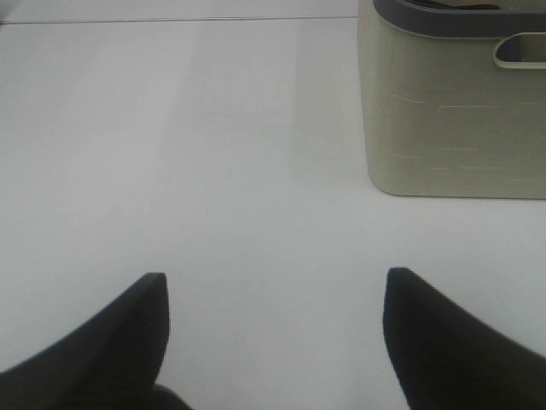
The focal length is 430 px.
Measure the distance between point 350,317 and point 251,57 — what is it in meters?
0.407

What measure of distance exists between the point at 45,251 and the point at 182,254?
138 millimetres

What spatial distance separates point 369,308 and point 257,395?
117mm

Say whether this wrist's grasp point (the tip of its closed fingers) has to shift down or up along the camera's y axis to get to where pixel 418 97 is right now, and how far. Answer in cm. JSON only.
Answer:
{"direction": "up", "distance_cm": 10.4}

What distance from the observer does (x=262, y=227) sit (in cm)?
43.1

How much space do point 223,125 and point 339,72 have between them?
0.182 metres

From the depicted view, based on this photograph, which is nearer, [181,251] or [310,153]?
[181,251]

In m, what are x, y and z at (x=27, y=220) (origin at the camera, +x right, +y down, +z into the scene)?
(-0.257, 0.032, 0.451)

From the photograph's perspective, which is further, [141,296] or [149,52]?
[149,52]

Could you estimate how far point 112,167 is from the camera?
495 millimetres

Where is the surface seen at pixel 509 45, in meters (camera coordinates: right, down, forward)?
(0.166, -0.101, 0.302)

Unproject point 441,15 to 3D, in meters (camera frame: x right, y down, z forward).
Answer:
(0.109, -0.113, 0.280)

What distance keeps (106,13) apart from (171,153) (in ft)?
1.209

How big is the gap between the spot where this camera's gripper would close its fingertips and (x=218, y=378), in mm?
254

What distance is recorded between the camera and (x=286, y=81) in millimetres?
582

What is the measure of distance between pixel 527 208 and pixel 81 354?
452 mm

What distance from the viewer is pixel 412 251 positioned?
40.4 cm

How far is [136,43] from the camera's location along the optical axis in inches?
25.98

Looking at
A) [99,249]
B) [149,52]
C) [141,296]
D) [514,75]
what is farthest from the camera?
[149,52]

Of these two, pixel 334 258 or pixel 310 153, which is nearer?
pixel 334 258

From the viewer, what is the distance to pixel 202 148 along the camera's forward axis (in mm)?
508

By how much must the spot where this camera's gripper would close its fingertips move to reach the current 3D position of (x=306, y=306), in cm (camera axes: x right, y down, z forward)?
(2.9, 7.0, 25.5)

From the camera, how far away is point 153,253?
418 mm

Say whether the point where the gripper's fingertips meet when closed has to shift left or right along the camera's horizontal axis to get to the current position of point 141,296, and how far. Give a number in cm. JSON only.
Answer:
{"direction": "left", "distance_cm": 3.1}

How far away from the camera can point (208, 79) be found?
0.593 metres

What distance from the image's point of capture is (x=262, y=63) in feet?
2.006

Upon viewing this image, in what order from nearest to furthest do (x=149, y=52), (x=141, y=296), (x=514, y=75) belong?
(x=141, y=296) → (x=514, y=75) → (x=149, y=52)
